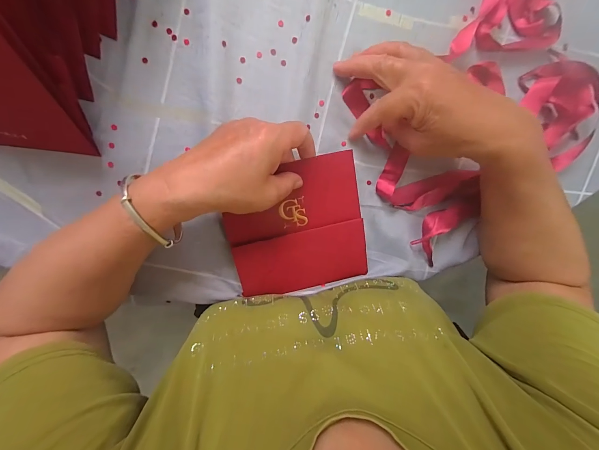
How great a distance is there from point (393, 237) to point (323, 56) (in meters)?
0.201

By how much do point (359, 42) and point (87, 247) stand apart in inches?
12.22

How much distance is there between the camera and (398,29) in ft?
0.973

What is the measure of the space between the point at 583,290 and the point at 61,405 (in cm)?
45.7

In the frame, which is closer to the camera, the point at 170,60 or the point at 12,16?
the point at 12,16

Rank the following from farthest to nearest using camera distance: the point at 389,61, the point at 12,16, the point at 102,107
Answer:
the point at 102,107 > the point at 389,61 > the point at 12,16

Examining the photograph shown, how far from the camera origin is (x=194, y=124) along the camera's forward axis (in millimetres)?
282

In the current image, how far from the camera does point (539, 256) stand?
0.284 metres

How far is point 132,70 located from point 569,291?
1.579ft

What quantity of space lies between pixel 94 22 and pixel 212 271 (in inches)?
9.56

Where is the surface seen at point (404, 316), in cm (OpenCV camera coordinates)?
(9.6, 8.4, 26.3)

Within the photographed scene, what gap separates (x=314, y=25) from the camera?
0.277 metres

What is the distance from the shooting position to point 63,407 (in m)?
0.189

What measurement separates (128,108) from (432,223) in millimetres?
331

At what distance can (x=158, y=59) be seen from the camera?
0.895ft

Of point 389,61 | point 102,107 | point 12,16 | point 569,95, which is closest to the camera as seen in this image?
point 12,16

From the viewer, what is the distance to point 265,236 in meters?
0.296

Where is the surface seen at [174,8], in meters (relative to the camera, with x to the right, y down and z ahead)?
(-0.117, -0.202, 0.269)

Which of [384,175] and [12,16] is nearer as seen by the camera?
[12,16]

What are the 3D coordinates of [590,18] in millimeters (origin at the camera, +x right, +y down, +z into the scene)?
(338, -240, 334)

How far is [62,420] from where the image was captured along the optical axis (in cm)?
18.6

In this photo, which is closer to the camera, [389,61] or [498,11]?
[389,61]

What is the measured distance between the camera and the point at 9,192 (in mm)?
276
